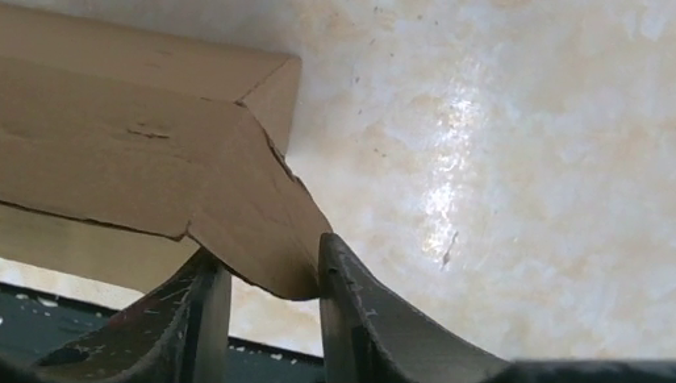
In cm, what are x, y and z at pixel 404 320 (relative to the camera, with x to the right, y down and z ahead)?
(1.0, 2.0, 9.0)

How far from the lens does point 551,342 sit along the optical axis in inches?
14.76

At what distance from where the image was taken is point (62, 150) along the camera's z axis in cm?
14.0

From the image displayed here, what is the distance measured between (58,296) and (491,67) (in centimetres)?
31.3

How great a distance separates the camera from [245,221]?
0.142 metres

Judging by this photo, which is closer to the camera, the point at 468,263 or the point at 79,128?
the point at 79,128

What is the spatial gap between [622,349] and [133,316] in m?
0.364

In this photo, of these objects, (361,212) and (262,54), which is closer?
(262,54)

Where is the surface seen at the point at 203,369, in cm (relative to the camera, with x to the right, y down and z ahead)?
(-2.1, 2.8, 9.0)

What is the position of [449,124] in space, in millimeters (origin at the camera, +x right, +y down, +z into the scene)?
(64, -40, 340)

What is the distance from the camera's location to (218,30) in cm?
32.6

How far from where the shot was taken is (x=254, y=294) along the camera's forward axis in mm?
368

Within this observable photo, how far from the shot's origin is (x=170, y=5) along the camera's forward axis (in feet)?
1.058

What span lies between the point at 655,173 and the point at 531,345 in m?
0.128

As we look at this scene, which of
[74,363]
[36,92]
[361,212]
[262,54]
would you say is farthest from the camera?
[361,212]

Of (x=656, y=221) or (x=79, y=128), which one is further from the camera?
(x=656, y=221)

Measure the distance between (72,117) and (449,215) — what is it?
0.250 meters

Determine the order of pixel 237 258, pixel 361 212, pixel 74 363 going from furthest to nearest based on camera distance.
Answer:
pixel 361 212 → pixel 237 258 → pixel 74 363

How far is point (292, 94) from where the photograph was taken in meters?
0.319

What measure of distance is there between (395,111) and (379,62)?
3.0 centimetres

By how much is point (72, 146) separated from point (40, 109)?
0.022 m

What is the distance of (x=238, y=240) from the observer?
0.136 m

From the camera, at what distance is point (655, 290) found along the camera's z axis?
36.5 centimetres
